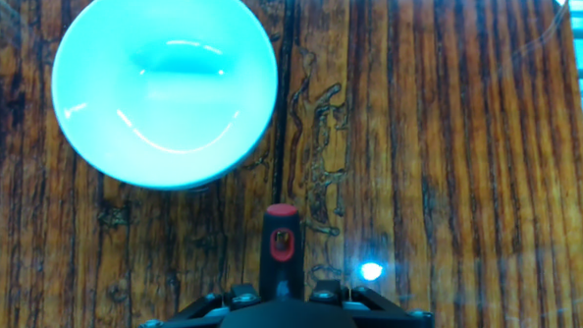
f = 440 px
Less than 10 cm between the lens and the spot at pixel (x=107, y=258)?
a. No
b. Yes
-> a. No
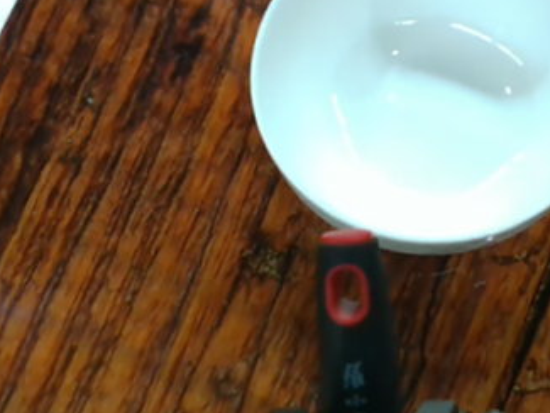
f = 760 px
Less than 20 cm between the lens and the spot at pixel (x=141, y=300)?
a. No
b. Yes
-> a. No
